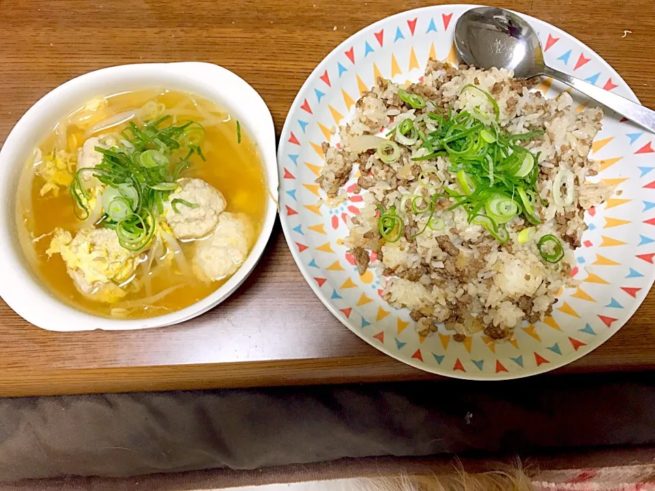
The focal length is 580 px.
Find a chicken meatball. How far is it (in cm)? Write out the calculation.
Location: (95, 262)
Edge pixels: (55, 231), (126, 292)
Span in the image = sqrt((126 - 55)**2 + (292 - 231)**2) = 94 px
Physical span ~ 5.8 cm
Depth = focal length * physical span / span in the image = 580 * 5.8 / 94 = 35.8 cm
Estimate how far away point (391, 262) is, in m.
0.389
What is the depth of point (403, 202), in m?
0.394
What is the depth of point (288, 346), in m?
0.386
